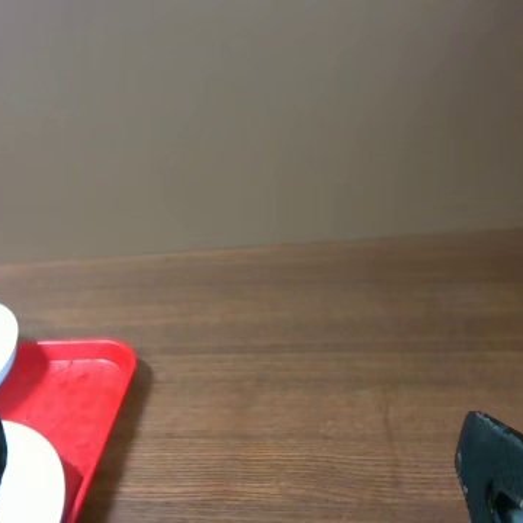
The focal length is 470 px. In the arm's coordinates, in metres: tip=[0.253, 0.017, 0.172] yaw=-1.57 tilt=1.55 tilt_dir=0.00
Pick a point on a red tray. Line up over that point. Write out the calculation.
Red tray: at (84, 381)
Going straight down, the gripper lands: below the picture
Offset right in the picture ≈ -0.146 m
Offset up in the picture ≈ 0.247 m
Picture right, in the arm's axes = (cos(yaw), sin(yaw)) = (cos(-1.57), sin(-1.57)) = (0.001, -1.000)
Picture up, in the arm's axes = (-sin(yaw), cos(yaw)) = (1.000, 0.001)
Move = offset right × picture right + offset up × picture up = -0.146 × (0.001, -1.000) + 0.247 × (1.000, 0.001) = (0.247, 0.146) m
New position = tip + move = (0.253, 0.017) + (0.247, 0.146) = (0.500, 0.163) m
Distance to move = √(0.247² + 0.146²) = 0.287 m
Lined up already (within 0.02 m)? 0.287 ≥ 0.02, so no
